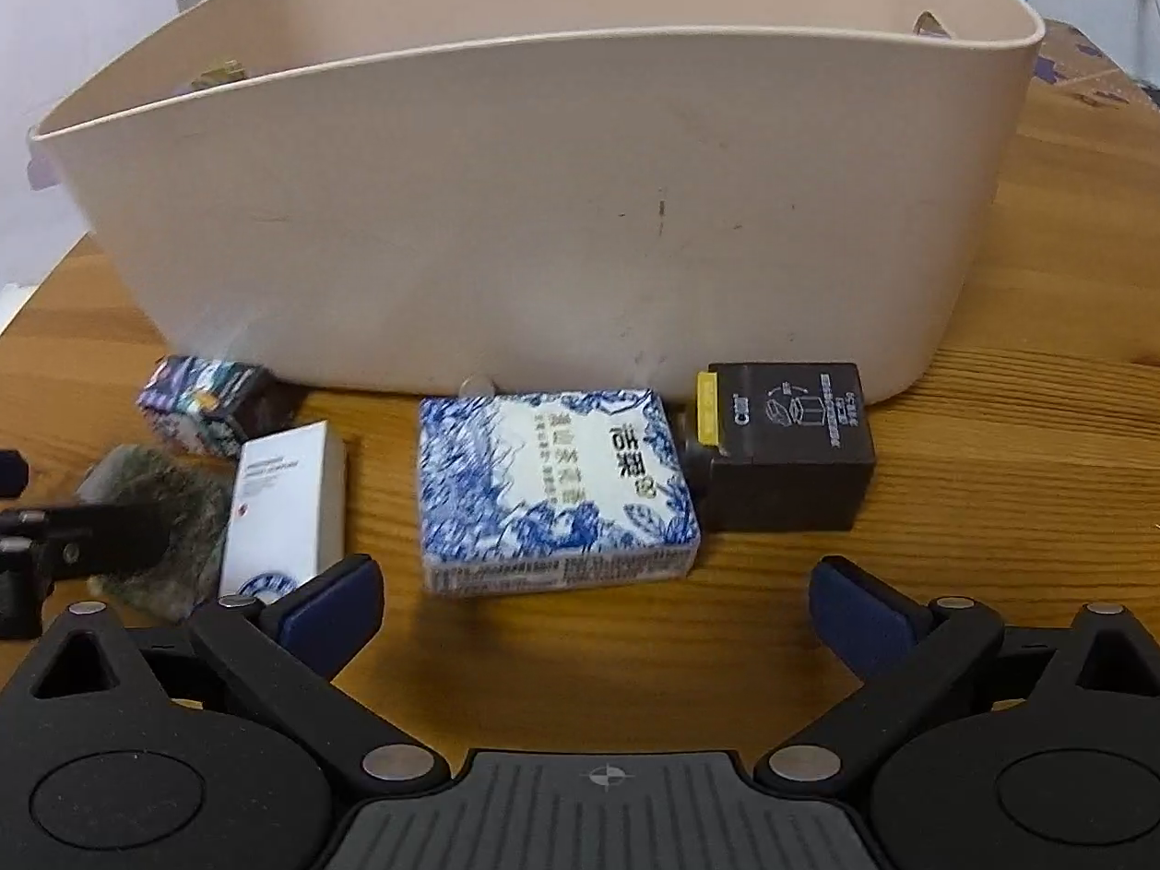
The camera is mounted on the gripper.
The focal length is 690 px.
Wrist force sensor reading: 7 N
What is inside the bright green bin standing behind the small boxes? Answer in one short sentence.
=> The bin is not bright green but a pale beige, and most of its contents are hidden from view.
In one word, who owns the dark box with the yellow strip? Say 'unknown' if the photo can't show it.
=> Unknown
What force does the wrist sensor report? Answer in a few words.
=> 7 N
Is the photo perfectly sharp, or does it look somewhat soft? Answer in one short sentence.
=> The photo looks somewhat soft, with fine print blurred.
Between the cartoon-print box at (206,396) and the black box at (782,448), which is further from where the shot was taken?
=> The cartoon-print box.
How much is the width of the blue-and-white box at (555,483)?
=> 64 mm.
